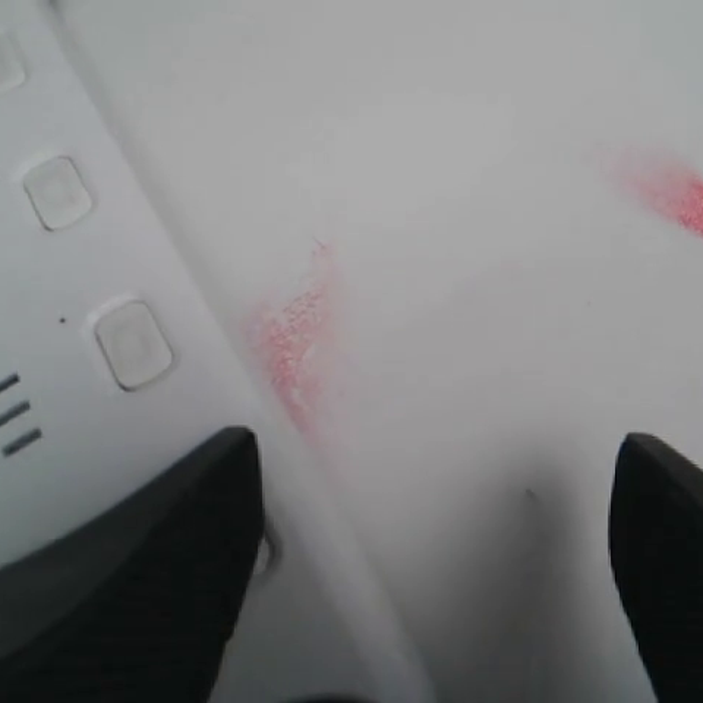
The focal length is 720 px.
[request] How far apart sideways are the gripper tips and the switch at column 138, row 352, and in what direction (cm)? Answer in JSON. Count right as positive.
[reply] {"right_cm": -5.5}
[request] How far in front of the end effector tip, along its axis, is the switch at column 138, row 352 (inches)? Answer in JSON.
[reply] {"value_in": 0.9}
